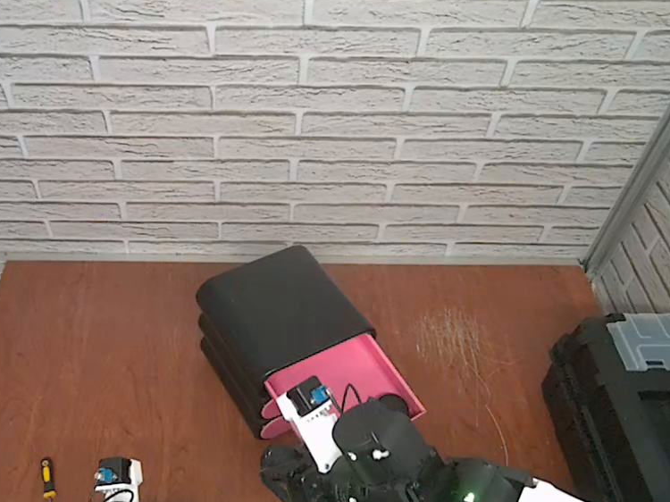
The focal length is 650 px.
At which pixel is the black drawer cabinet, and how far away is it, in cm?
(263, 319), 96.2 cm
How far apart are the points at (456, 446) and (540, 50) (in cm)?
60.3
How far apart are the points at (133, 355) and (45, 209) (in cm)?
33.1
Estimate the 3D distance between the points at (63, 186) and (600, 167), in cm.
93.1
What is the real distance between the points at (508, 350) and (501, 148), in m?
0.341
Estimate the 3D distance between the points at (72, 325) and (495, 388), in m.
0.723
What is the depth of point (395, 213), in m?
1.186
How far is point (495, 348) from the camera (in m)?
1.107
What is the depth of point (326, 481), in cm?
65.8
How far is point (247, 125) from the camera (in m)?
1.048
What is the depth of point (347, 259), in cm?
126.4
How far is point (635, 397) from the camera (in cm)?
83.9
